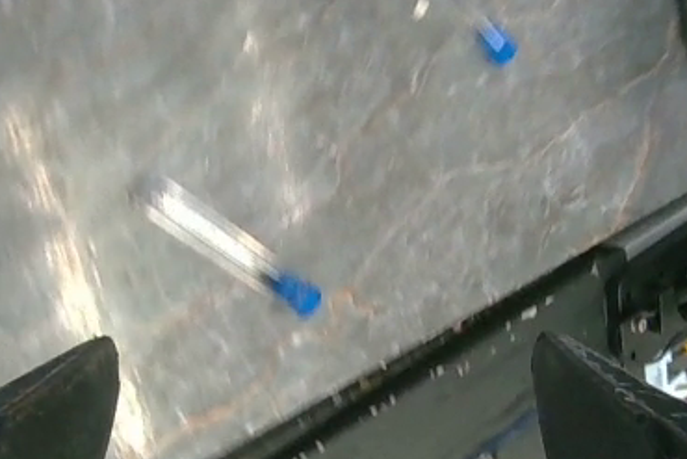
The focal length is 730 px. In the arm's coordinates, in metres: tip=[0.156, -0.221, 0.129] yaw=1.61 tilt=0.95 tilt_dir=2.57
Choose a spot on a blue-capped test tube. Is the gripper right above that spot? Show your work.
Blue-capped test tube: pixel (179, 212)
Where the gripper would land: (96, 277)
Error right in the image: about 0.031 m
Error up in the image: about 0.020 m
Image right, in the arm's axes = (cos(yaw), sin(yaw)) = (cos(1.61), sin(1.61)) = (-0.039, 0.999)
Image up, in the arm's axes = (-sin(yaw), cos(yaw)) = (-0.999, -0.039)
Move = error right * image right + error up * image up = 0.031 * (-0.039, 0.999) + 0.020 * (-0.999, -0.039) = (-0.021, 0.030) m
New position = tip + move = (0.156, -0.221) + (-0.021, 0.030) = (0.135, -0.191) m
Length of the move = sqrt((-0.021)^2 + 0.030^2) = 0.037 m
Lined up (within 0.02 m)? 0.037 >= 0.02, so no
